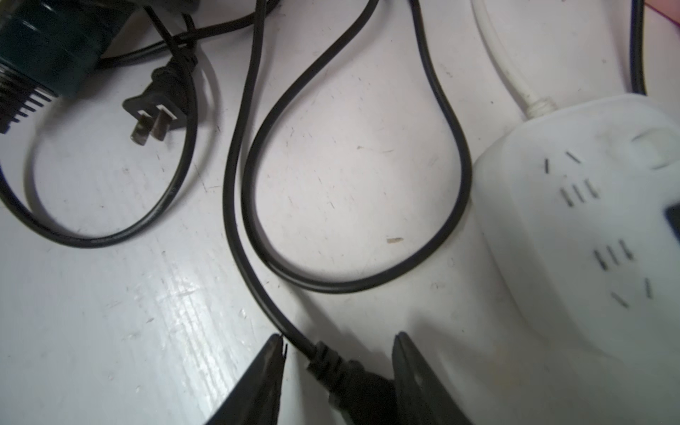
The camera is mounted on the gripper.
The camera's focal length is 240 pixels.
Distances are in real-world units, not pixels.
how far between point (x=205, y=407) and point (x=192, y=18)
Round it. -> Roughly 8in in a straight line.
how far between point (x=146, y=263) and point (x=435, y=407)
Round it. -> Roughly 5in in a straight line.
how far between point (x=595, y=67) and point (x=113, y=77)
Round it. -> Roughly 12in in a straight line.
Point (x=236, y=189) — depth? Round it. -> Roughly 5in from the viewpoint.
Camera distance of point (x=595, y=67)? Round it. -> Around 6in.
